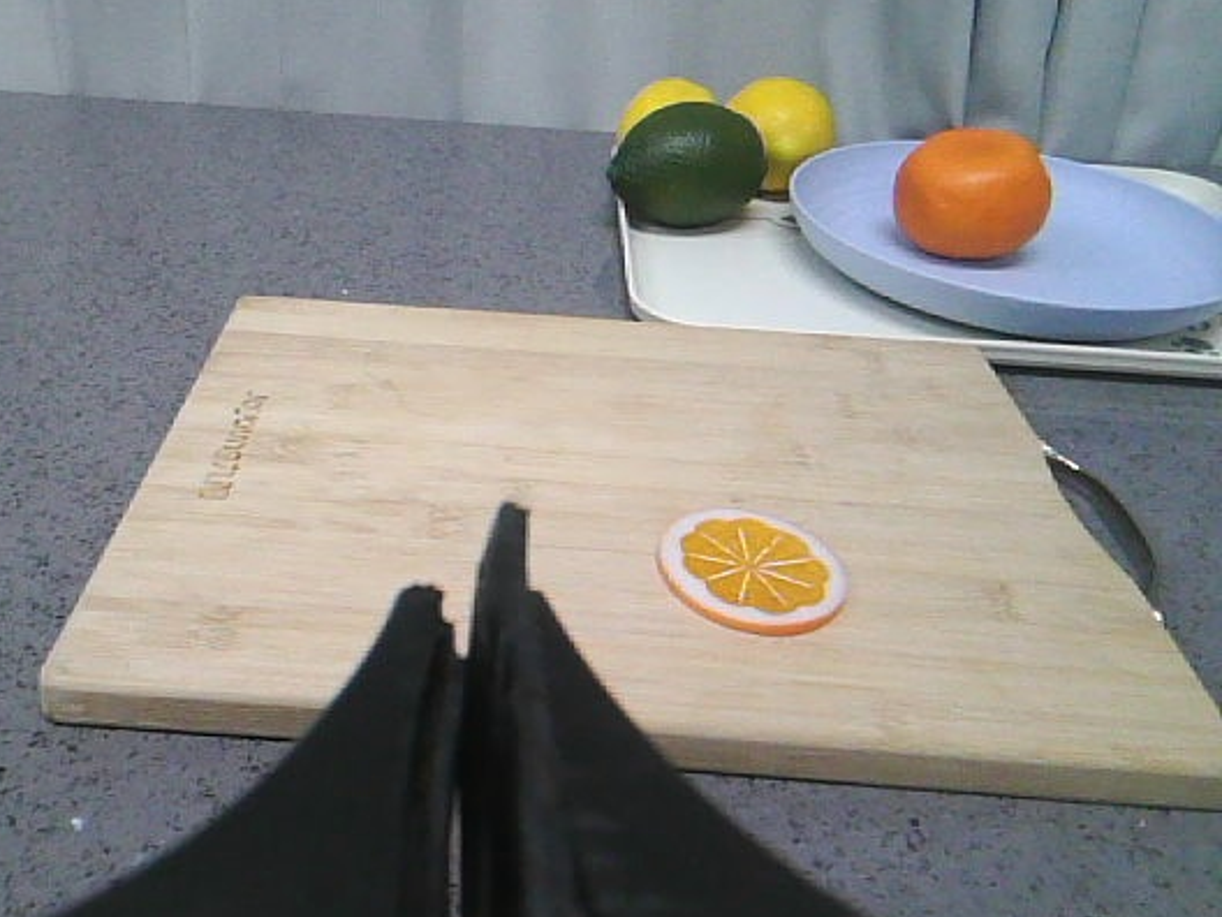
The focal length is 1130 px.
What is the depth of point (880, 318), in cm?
55.6
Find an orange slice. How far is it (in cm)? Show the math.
Pixel: (746, 568)
Endpoints: (659, 545), (846, 599)
Span in the image = √((846 - 659)² + (599 - 545)²) = 195 px
Physical span ≈ 5.8 cm
Depth = focal length · physical span / span in the image = 1130 · 5.8 / 195 = 33.6 cm
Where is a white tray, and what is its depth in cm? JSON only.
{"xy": [751, 272], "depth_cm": 59.6}
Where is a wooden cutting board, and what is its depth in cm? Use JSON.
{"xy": [350, 441], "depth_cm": 41.4}
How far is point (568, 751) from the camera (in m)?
0.085
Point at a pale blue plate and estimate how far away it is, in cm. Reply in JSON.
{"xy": [1121, 265], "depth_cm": 61.7}
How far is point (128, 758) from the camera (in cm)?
30.8
